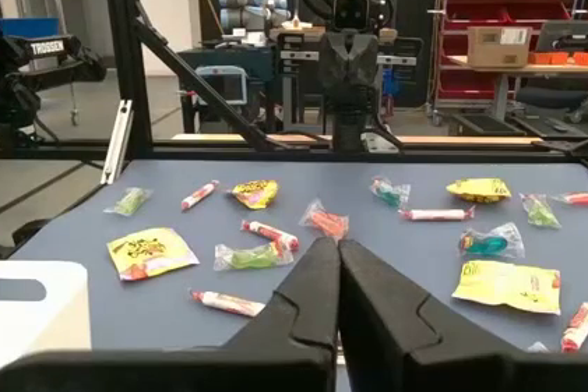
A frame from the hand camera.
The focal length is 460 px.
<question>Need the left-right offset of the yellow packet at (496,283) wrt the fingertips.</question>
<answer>Right: 166 mm</answer>
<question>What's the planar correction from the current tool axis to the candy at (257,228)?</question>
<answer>Left: 56 mm; down: 180 mm</answer>
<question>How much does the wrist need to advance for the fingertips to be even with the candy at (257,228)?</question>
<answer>About 367 mm</answer>
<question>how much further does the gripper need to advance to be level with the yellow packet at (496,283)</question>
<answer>About 246 mm</answer>
